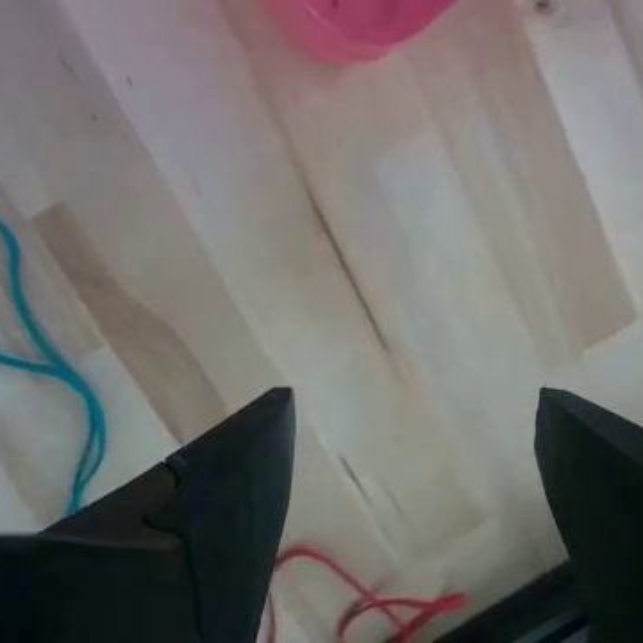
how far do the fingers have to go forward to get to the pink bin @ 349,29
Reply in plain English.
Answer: 5.1 cm forward.
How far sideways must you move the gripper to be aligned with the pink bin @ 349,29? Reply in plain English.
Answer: 1.6 cm to the left to line up with the pink bin @ 349,29.
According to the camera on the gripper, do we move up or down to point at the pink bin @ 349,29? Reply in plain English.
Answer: I'd say up.
